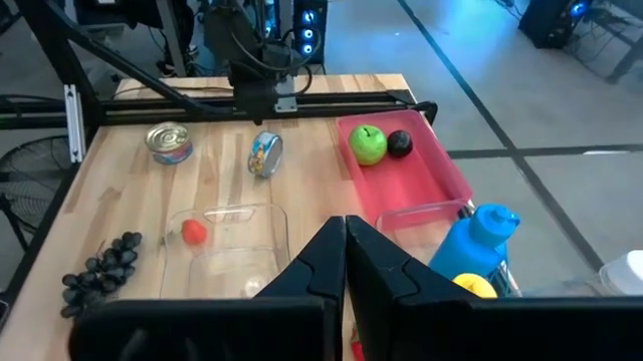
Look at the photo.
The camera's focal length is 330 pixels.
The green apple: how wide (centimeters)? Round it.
7 cm
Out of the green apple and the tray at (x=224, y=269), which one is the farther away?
the green apple
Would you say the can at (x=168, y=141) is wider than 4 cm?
yep
